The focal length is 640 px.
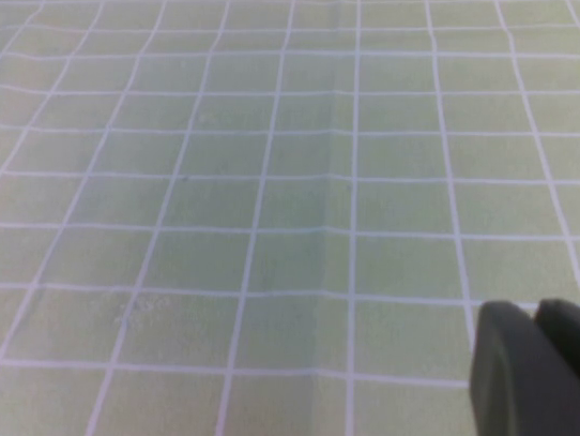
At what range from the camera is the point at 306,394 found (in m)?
0.243

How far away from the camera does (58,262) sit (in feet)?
0.979

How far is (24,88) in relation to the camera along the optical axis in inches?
16.16

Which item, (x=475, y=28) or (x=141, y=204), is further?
(x=475, y=28)

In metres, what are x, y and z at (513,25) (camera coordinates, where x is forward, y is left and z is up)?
(0.436, -0.147, 0.127)

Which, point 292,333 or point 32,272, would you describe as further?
point 32,272

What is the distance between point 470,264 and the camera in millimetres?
286

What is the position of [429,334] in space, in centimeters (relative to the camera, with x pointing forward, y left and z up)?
(26.0, -5.6, -4.7)

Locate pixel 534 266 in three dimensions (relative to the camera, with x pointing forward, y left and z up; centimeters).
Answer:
(28.3, -10.5, -2.1)

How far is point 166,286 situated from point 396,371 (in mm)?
106

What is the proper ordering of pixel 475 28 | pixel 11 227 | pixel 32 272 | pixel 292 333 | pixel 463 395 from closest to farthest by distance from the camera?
1. pixel 463 395
2. pixel 292 333
3. pixel 32 272
4. pixel 11 227
5. pixel 475 28

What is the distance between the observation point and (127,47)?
1.449 ft

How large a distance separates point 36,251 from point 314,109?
171 mm

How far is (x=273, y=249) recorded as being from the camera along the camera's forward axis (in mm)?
299

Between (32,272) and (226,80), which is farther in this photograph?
(226,80)

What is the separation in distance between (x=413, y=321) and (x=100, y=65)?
27.8cm

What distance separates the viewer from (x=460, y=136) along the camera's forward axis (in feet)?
1.155

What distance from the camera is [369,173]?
33.4 cm

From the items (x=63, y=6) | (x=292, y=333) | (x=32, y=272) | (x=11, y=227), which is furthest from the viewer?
(x=63, y=6)

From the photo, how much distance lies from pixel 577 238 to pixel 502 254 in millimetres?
35

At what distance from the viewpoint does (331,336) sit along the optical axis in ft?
0.857

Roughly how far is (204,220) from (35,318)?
8.9cm

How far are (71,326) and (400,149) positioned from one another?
7.40 inches
